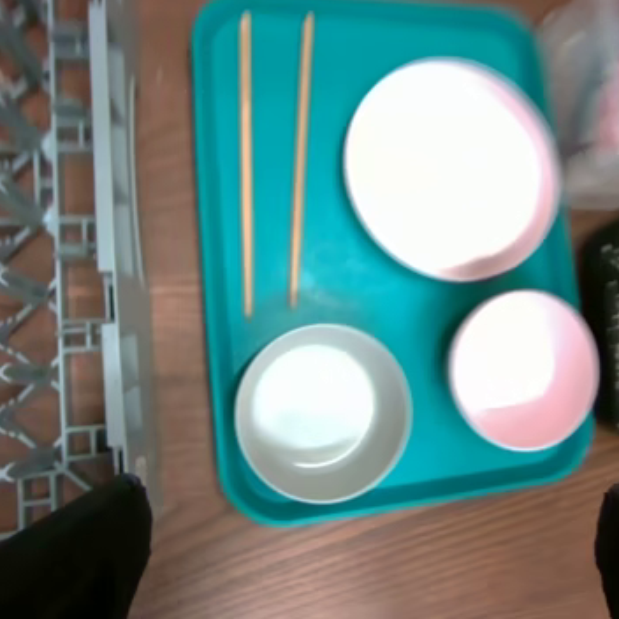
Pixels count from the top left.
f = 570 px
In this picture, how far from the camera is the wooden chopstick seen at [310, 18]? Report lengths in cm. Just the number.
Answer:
46.8
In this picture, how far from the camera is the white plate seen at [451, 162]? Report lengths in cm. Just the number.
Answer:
48.4
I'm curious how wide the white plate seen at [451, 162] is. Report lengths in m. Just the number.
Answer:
0.187
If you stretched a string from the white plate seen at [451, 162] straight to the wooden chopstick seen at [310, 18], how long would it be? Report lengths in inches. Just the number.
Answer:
6.5
